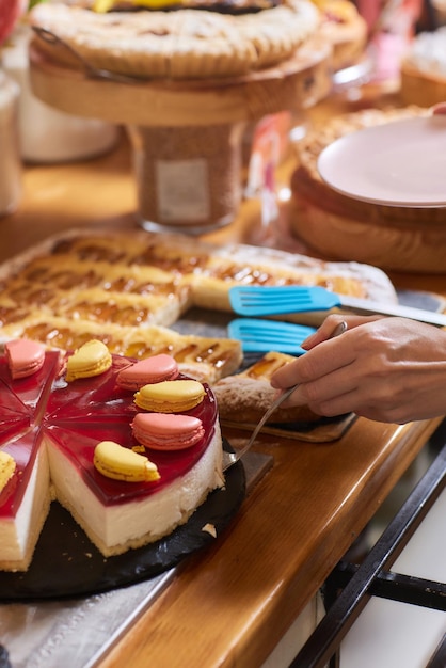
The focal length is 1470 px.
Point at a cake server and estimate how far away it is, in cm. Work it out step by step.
Pixel: (268, 414)
Opposite edges: (223, 470), (345, 322)
Apparent span = √((345 − 223)² + (470 − 322)²) = 192 px
True span ≈ 13.1 cm
Distance from the camera = focal length × true span ÷ apparent span = 1470 × 13.1 ÷ 192 = 100.3 cm
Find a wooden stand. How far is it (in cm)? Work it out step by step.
Pixel: (186, 116)
Opposite edges: (36, 95), (329, 91)
Apparent span = √((329 − 36)² + (95 − 91)²) = 293 px
True span ≈ 26.9 cm
Distance from the camera = focal length × true span ÷ apparent span = 1470 × 26.9 ÷ 293 = 135.0 cm
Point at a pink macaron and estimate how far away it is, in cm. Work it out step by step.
Pixel: (166, 430)
Opposite edges: (132, 428), (204, 432)
Apparent span = √((204 − 132)² + (432 − 428)²) = 72 px
True span ≈ 4.6 cm
Distance from the camera = focal length × true span ÷ apparent span = 1470 × 4.6 ÷ 72 = 93.9 cm
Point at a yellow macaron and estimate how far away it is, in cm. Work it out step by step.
Pixel: (170, 396)
Opposite edges: (134, 400), (204, 393)
Apparent span = √((204 − 134)² + (400 − 393)²) = 70 px
True span ≈ 4.6 cm
Distance from the camera = focal length × true span ÷ apparent span = 1470 × 4.6 ÷ 70 = 96.6 cm
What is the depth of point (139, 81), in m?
1.29
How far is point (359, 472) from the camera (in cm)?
103.3
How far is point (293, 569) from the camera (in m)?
0.94
